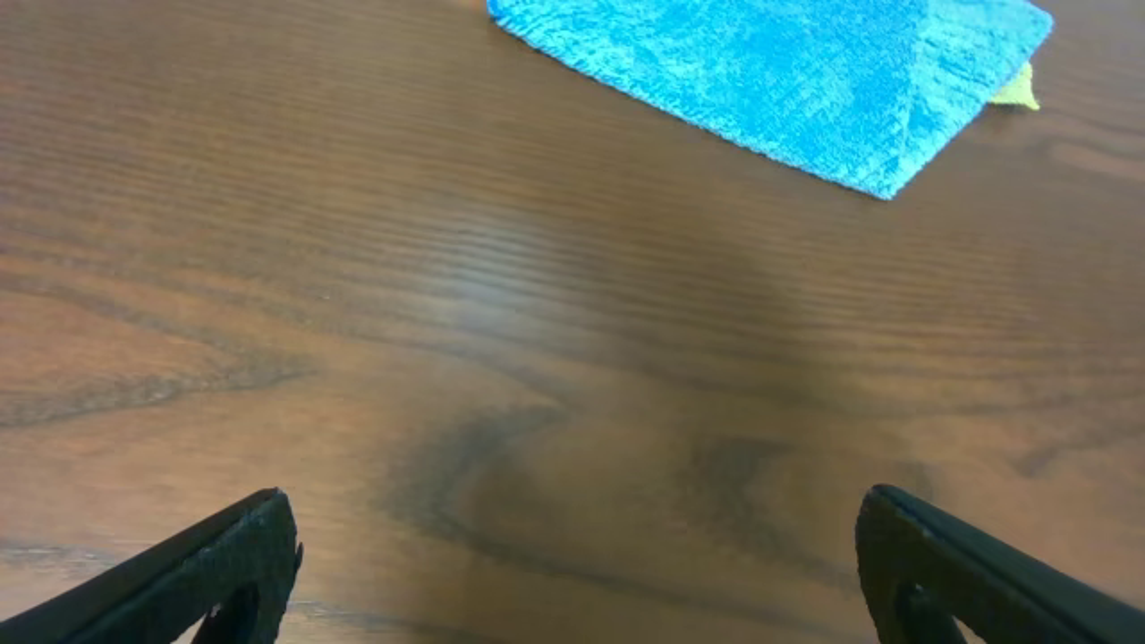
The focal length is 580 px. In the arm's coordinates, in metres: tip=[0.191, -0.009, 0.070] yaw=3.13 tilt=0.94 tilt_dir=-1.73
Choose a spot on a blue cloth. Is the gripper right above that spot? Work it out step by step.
Blue cloth: pixel (841, 83)
Going straight down, the gripper lands at: (509, 575)
Offset right in the picture: about 0.135 m
Offset up in the picture: about 0.204 m
Picture right, in the arm's axes = (cos(yaw), sin(yaw)) = (cos(3.13), sin(3.13)) = (-1.000, 0.012)
Picture up, in the arm's axes = (-sin(yaw), cos(yaw)) = (-0.012, -1.000)
Move = offset right * picture right + offset up * picture up = 0.135 * (-1.000, 0.012) + 0.204 * (-0.012, -1.000) = (-0.137, -0.202) m
New position = tip + move = (0.191, -0.009) + (-0.137, -0.202) = (0.054, -0.211) m
Distance to move = sqrt((-0.137)^2 + (-0.202)^2) = 0.244 m
Lined up (within 0.02 m)? 0.244 >= 0.02, so no
